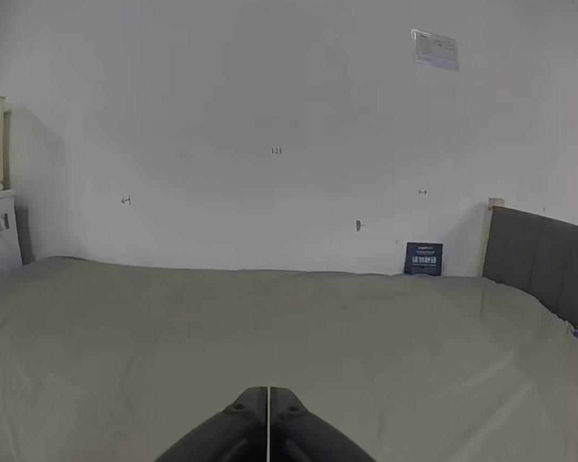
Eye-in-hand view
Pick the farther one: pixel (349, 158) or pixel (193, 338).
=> pixel (349, 158)
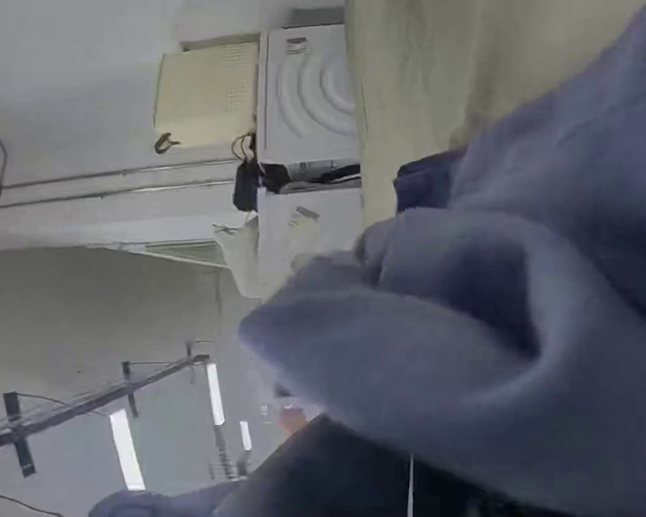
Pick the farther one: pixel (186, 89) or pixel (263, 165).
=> pixel (186, 89)
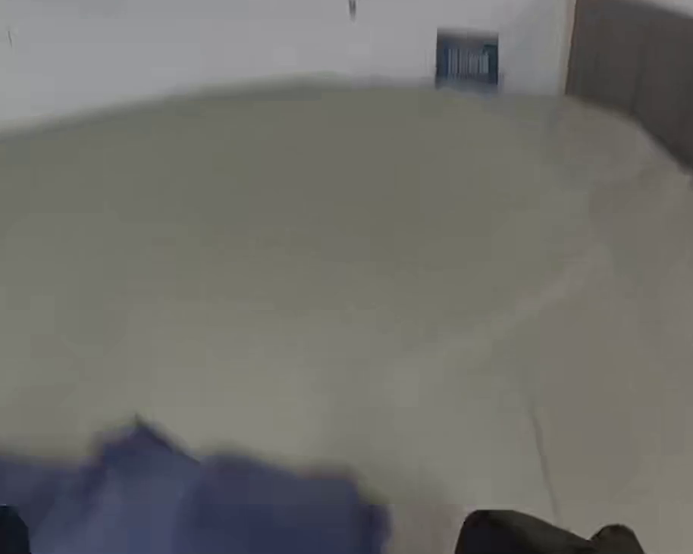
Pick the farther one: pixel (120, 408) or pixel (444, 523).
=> pixel (120, 408)
